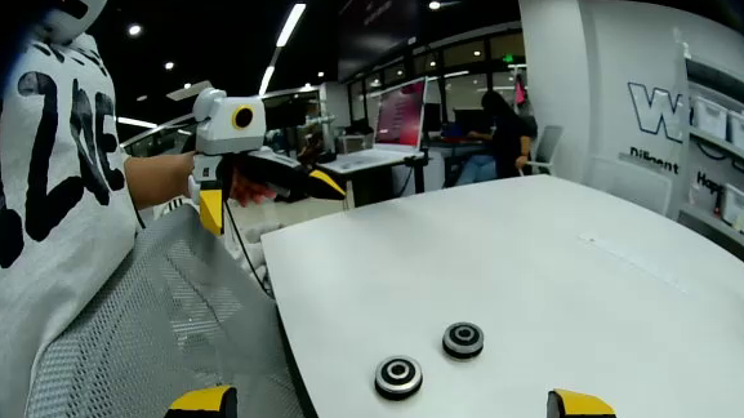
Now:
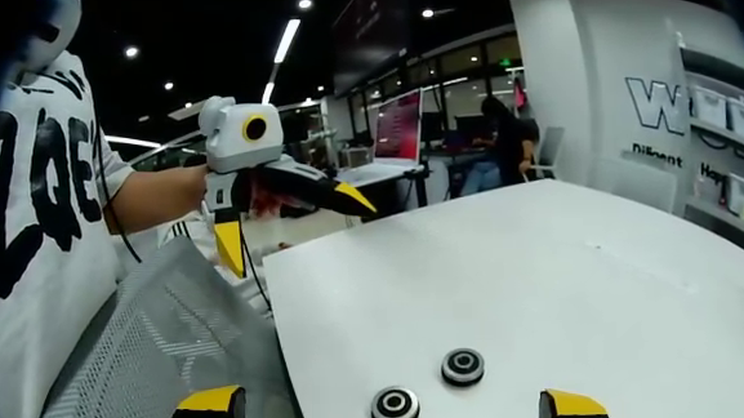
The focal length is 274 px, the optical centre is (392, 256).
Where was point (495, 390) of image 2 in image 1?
[494, 363]
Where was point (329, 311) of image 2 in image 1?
[329, 286]
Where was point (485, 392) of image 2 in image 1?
[485, 365]
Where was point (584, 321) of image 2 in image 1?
[578, 306]
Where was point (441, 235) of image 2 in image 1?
[439, 220]
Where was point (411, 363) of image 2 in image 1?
[412, 336]
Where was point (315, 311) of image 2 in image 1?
[315, 285]
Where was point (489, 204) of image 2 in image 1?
[487, 194]
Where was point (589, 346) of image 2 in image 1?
[583, 328]
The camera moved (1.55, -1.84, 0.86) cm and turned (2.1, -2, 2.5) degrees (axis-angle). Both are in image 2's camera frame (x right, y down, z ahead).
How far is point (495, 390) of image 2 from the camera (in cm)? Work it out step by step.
Match in image 1: (494, 363)
Lens distortion: too large to triangulate
Depth by eye ≈ 23.2 cm
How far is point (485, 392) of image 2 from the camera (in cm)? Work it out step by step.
Match in image 1: (485, 365)
Lens distortion: too large to triangulate
Depth by eye ≈ 23.1 cm
